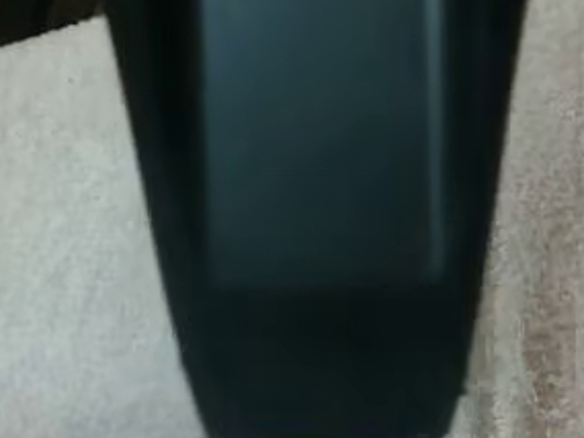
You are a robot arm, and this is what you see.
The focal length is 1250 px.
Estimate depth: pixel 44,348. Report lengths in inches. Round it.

Looks like 22 inches.

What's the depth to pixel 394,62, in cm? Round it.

Maybe 10 centimetres.

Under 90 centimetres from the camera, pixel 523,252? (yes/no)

Yes.

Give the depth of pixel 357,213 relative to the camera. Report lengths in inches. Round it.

I'd estimate 4 inches.

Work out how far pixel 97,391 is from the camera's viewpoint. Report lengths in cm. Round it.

I'd say 53 centimetres.

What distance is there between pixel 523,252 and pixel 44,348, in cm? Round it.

The distance is about 22 centimetres.

